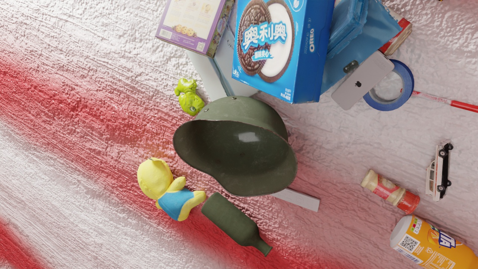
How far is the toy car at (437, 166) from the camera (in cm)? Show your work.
Opposite edges: (441, 142), (438, 201)
Actual size parallel to the image plane ~ 10.8 cm
Size in pixels = sqrt((441 - 438)**2 + (201 - 142)**2) = 59 px
Focal length ~ 340 px
Depth = focal length * actual size / size in pixels = 340 * 10.8 / 59 = 62.2 cm
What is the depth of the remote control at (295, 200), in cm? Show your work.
Opposite edges: (270, 194), (317, 211)
Actual size parallel to the image plane ~ 11.9 cm
Size in pixels = sqrt((317 - 270)**2 + (211 - 194)**2) = 50 px
Depth = focal length * actual size / size in pixels = 340 * 11.9 / 50 = 80.9 cm
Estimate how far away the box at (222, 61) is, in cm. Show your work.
Opposite edges: (225, 28), (258, 92)
Actual size parallel to the image plane ~ 16.7 cm
Size in pixels = sqrt((258 - 225)**2 + (92 - 28)**2) = 72 px
Depth = focal length * actual size / size in pixels = 340 * 16.7 / 72 = 78.9 cm
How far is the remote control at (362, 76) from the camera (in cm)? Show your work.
Opposite edges: (336, 103), (386, 57)
Actual size parallel to the image plane ~ 12.6 cm
Size in pixels = sqrt((386 - 336)**2 + (103 - 57)**2) = 68 px
Depth = focal length * actual size / size in pixels = 340 * 12.6 / 68 = 63.0 cm
